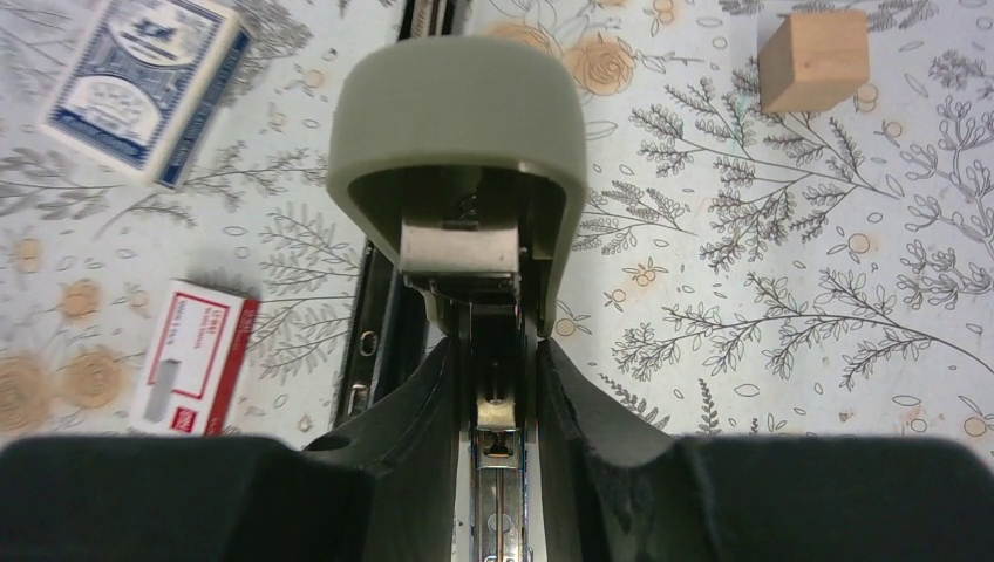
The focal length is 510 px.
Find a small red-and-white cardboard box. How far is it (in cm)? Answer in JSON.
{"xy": [195, 356], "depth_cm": 22.1}
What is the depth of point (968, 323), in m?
0.217
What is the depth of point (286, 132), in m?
0.244
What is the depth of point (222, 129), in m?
0.247
